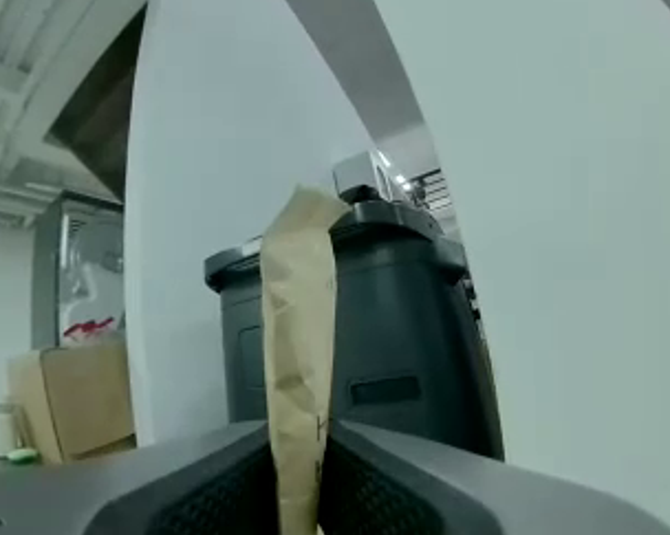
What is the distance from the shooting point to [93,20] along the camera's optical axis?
1.069 metres

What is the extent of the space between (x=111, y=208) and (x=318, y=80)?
178.0 cm

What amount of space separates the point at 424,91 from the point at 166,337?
81.1cm

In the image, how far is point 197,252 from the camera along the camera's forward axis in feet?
3.101

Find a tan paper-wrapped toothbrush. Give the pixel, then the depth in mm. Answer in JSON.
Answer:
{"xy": [303, 344], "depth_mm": 89}

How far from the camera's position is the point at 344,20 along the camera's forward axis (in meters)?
3.991

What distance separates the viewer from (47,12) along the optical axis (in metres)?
1.073

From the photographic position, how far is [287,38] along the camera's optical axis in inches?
81.22

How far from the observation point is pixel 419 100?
22.5 centimetres

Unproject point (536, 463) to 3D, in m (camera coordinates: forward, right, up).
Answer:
(0.162, 0.116, -0.112)

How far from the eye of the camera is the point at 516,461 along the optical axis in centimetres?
16.8

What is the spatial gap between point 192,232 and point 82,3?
1.265 metres

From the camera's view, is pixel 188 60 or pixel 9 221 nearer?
pixel 188 60

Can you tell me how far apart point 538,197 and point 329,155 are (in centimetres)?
204.8

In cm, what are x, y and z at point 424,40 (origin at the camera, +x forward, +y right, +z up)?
(22.6, 7.3, 17.6)

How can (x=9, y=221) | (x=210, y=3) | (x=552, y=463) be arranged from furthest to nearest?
(x=9, y=221) → (x=210, y=3) → (x=552, y=463)

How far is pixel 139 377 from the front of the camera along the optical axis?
720 millimetres

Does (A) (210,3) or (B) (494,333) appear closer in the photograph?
(B) (494,333)
